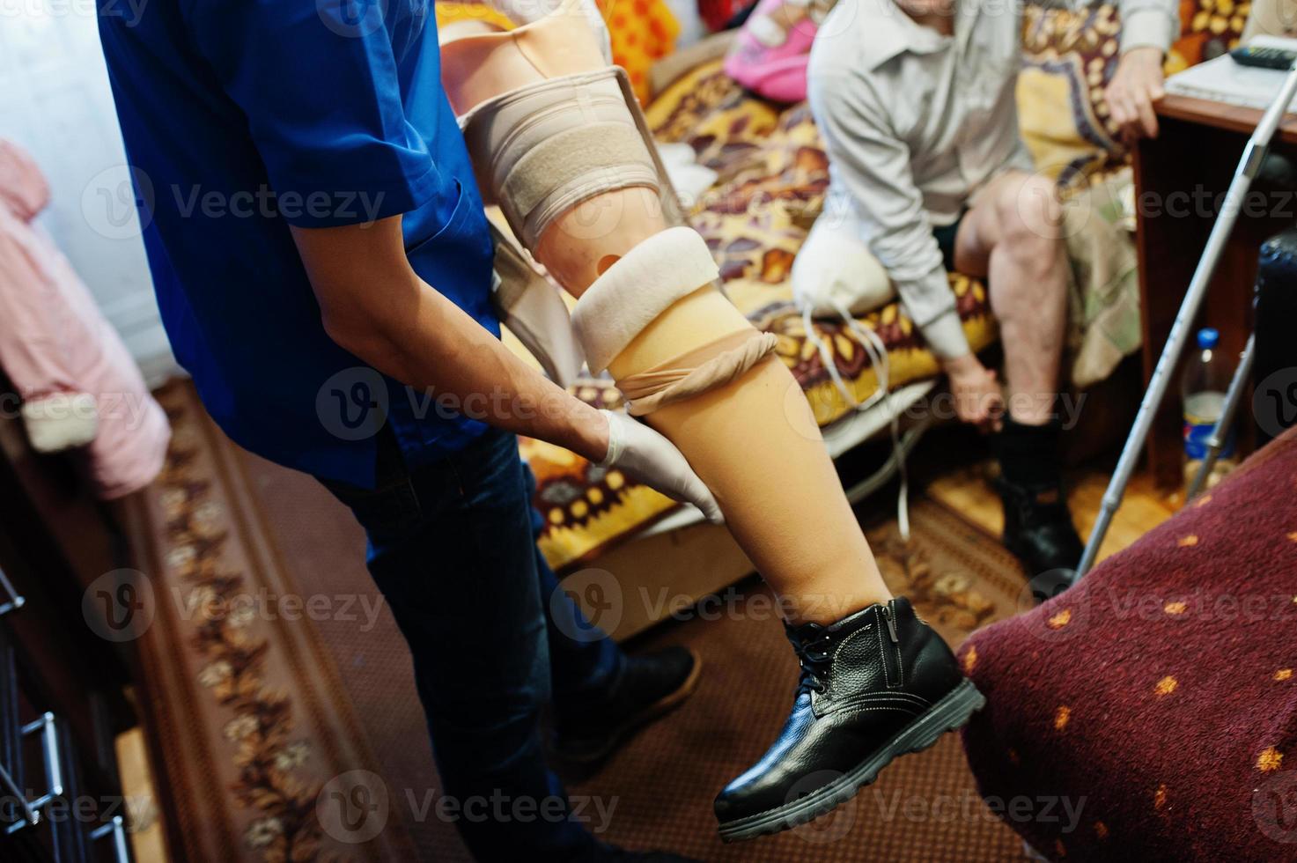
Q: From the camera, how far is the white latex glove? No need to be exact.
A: 1.3m
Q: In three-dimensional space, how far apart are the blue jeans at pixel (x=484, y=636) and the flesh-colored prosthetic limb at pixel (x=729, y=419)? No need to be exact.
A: 0.4m
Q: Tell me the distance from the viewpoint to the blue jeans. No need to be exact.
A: 1.5m
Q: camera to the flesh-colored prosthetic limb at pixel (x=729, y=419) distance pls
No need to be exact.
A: 1.3m
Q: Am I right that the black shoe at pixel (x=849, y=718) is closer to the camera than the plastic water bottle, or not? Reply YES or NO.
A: YES
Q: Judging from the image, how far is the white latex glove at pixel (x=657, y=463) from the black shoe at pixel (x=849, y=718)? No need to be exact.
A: 0.3m
